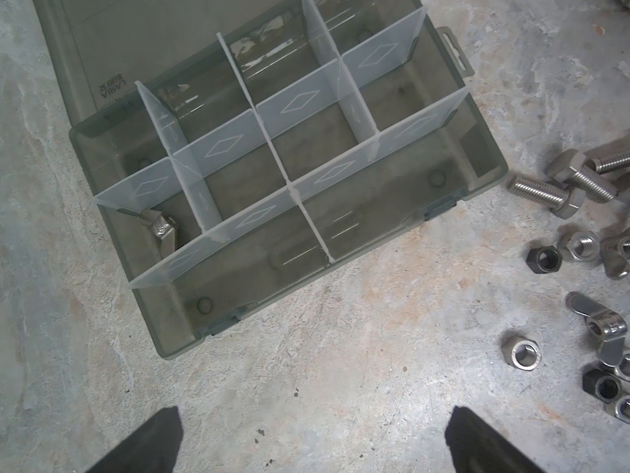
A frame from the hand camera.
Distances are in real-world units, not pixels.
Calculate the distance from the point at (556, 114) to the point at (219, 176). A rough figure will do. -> around 31 centimetres
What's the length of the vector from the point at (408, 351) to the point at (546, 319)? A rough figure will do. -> around 12 centimetres
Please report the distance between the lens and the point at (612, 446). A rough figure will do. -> around 23 centimetres
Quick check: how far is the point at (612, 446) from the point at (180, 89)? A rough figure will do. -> around 47 centimetres
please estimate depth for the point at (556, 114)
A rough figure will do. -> around 26 centimetres
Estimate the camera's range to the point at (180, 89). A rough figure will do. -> around 26 centimetres
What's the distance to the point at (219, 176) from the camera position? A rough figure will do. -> around 28 centimetres
